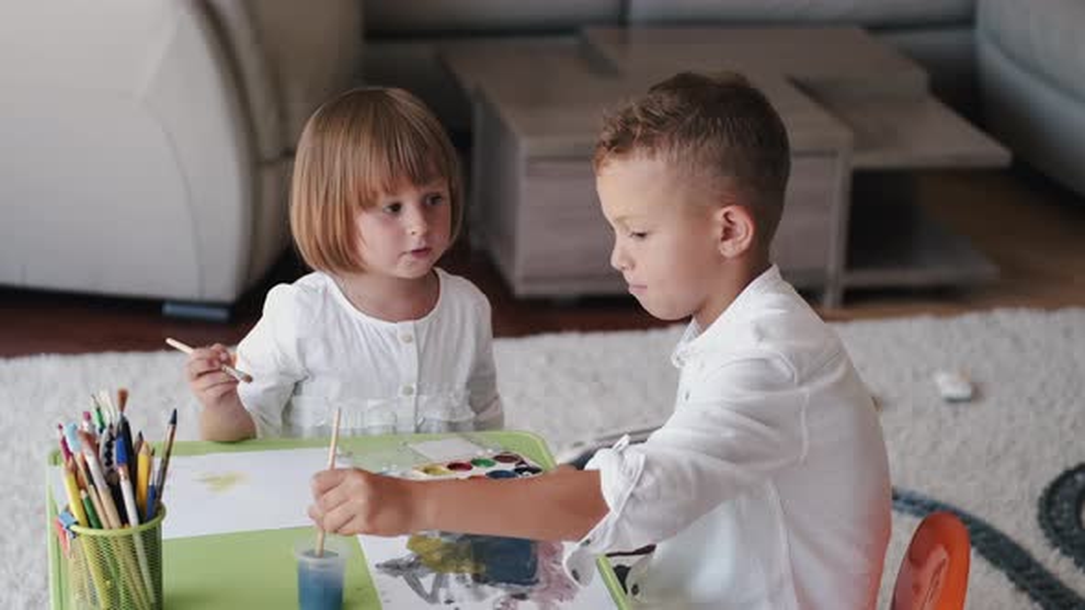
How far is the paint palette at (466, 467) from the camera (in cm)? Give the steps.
Opposite edges: (412, 469), (543, 469)
True size across the line of sight ~ 13.0 cm
Size in pixels = 543 - 412 = 131 px
Focal length ~ 2460 px
Depth = focal length * true size / size in pixels = 2460 * 13.0 / 131 = 244.1 cm
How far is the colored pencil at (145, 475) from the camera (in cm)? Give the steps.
Opposite edges: (146, 441), (141, 517)
True size across the line of sight ~ 6.7 cm
Size in pixels = sqrt((146 - 141)**2 + (517 - 441)**2) = 76 px
Depth = focal length * true size / size in pixels = 2460 * 6.7 / 76 = 216.9 cm
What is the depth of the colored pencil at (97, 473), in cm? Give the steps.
Opposite edges: (82, 429), (116, 528)
True size across the line of sight ~ 9.2 cm
Size in pixels = sqrt((116 - 82)**2 + (528 - 429)**2) = 105 px
Depth = focal length * true size / size in pixels = 2460 * 9.2 / 105 = 215.5 cm
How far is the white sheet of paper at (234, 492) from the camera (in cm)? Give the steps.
Opposite edges: (168, 480), (322, 468)
True size across the line of sight ~ 15.1 cm
Size in pixels = sqrt((322 - 168)**2 + (480 - 468)**2) = 154 px
Depth = focal length * true size / size in pixels = 2460 * 15.1 / 154 = 241.2 cm
